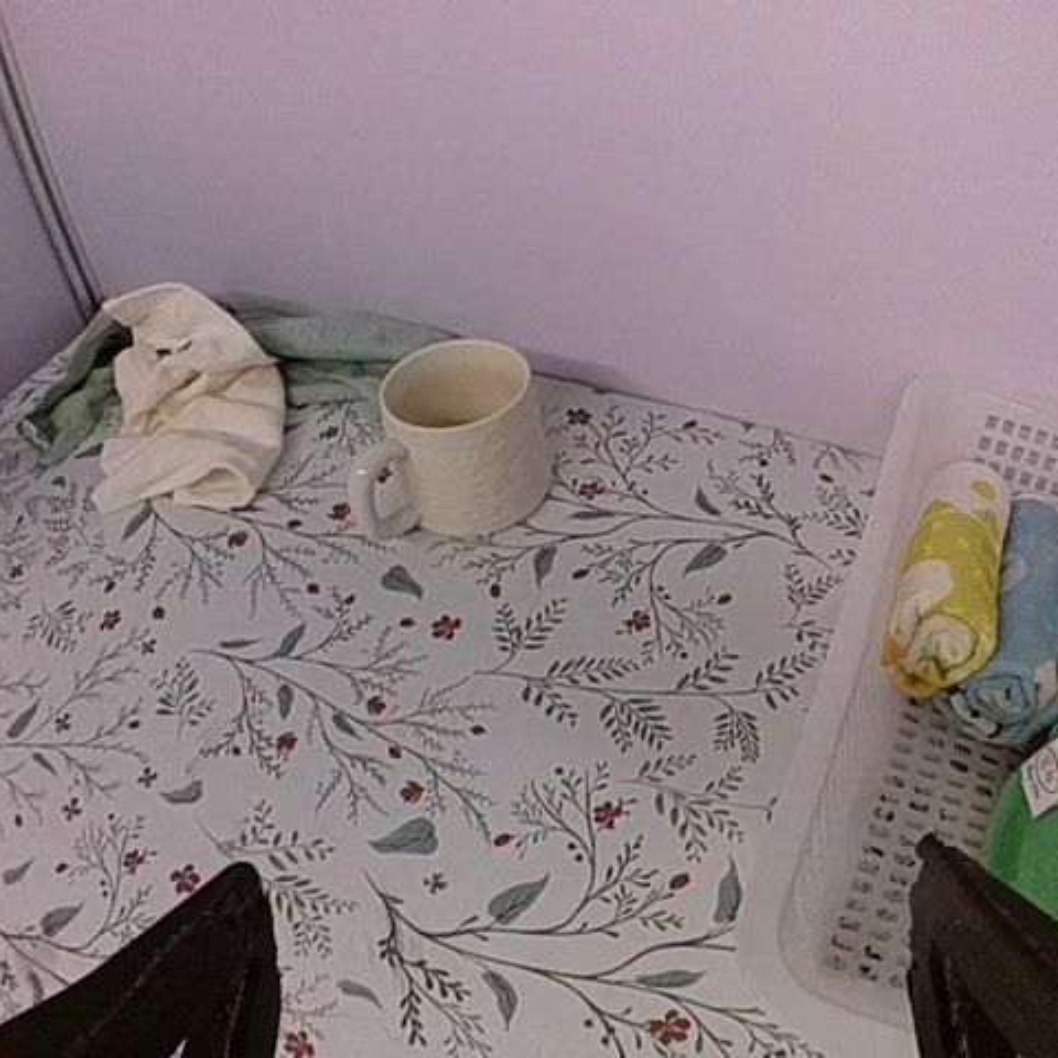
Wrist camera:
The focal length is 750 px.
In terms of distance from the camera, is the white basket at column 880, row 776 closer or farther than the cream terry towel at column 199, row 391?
closer

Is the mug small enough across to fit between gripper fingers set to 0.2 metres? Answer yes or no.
yes

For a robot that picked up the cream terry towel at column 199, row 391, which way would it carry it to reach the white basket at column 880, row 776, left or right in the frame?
right

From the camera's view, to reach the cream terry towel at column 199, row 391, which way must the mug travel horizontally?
left

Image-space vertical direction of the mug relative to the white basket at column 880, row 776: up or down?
up

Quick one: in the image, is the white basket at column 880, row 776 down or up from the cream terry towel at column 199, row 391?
down

